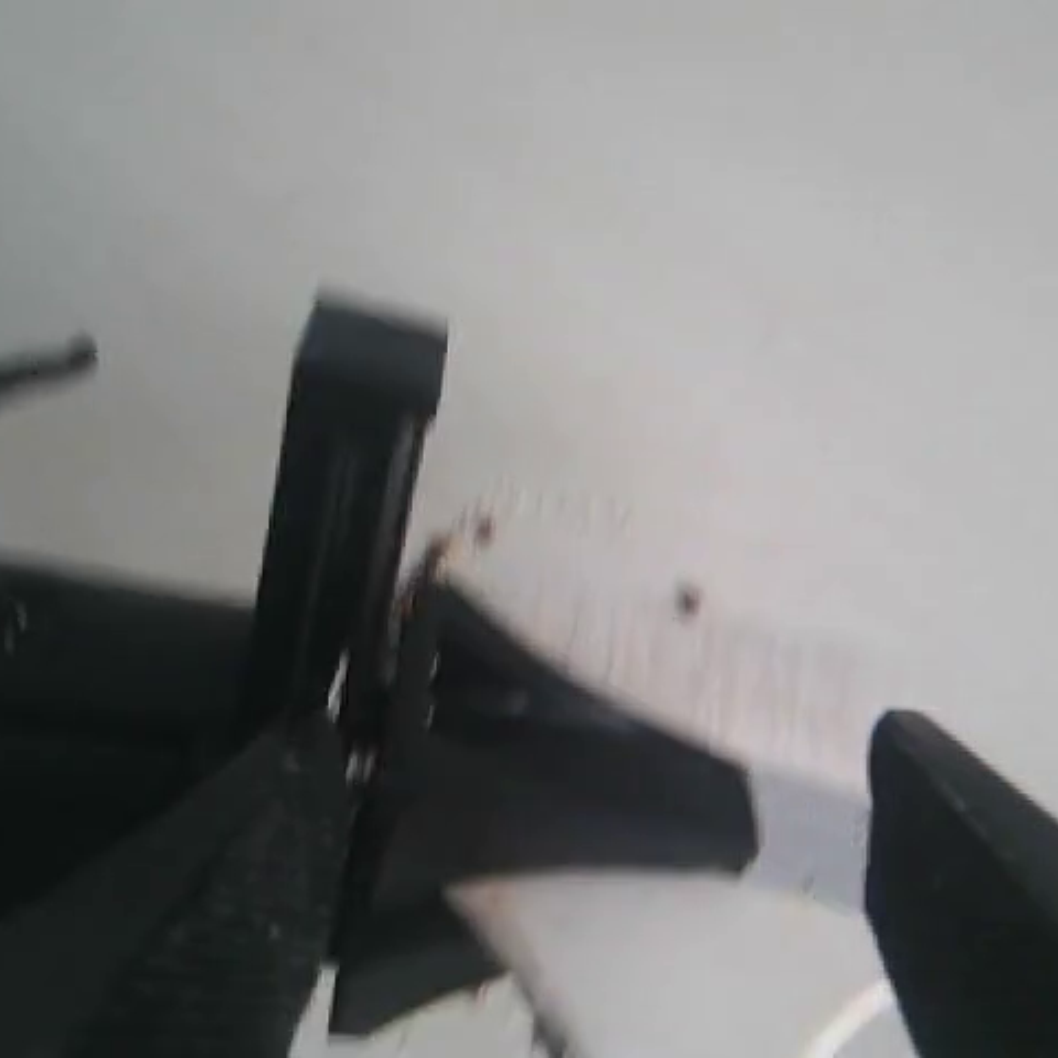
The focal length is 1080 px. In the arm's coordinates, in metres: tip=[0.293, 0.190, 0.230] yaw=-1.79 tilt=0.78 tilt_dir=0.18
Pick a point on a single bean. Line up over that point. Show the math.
Single bean: pixel (688, 598)
Going straight down, the gripper lands at: (876, 855)
Offset right in the image: about -0.061 m
Offset up in the image: about 0.089 m
Image right, in the arm's axes = (cos(yaw), sin(yaw)) = (cos(-1.79), sin(-1.79)) = (-0.217, -0.976)
Image up, in the arm's axes = (-sin(yaw), cos(yaw)) = (0.976, -0.217)
Move = offset right * image right + offset up * image up = -0.061 * (-0.217, -0.976) + 0.089 * (0.976, -0.217) = (0.100, 0.040) m
Target = tip + move = (0.293, 0.190) + (0.100, 0.040) = (0.393, 0.230) m
Length of the move = sqrt(0.100^2 + 0.040^2) = 0.108 m
Lined up before the move (within 0.02 m)? 0.108 >= 0.02, so no
